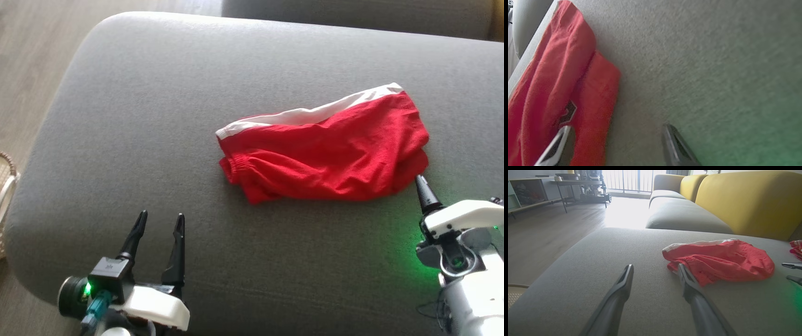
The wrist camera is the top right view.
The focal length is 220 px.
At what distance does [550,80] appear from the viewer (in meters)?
0.139

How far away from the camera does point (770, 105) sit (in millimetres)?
90

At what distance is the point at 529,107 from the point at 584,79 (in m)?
0.043

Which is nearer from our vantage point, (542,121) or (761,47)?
(761,47)

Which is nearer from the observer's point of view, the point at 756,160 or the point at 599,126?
the point at 756,160

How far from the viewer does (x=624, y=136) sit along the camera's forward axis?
129 mm

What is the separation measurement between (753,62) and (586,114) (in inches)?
3.62

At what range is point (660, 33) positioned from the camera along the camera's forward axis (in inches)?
5.26

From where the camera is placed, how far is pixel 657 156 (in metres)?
0.112

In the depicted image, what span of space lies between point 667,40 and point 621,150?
0.231 feet

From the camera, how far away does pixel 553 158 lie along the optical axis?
0.079 m

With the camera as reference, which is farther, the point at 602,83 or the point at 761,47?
the point at 602,83

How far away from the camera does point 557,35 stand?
0.162m

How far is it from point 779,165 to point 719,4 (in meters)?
0.075

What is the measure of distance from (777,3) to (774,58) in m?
0.023

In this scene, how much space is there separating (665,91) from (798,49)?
58mm

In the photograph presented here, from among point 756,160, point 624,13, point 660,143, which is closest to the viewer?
point 756,160

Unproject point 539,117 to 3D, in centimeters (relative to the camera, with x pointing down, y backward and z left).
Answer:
(2.3, -13.1, 7.6)

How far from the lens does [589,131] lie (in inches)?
4.90

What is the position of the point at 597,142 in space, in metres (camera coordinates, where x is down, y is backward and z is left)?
(0.037, -0.126, 0.035)

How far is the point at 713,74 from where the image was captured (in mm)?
106

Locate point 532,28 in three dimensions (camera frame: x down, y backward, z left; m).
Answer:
(-0.140, -0.503, 0.307)

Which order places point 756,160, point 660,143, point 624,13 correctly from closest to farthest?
1. point 756,160
2. point 660,143
3. point 624,13
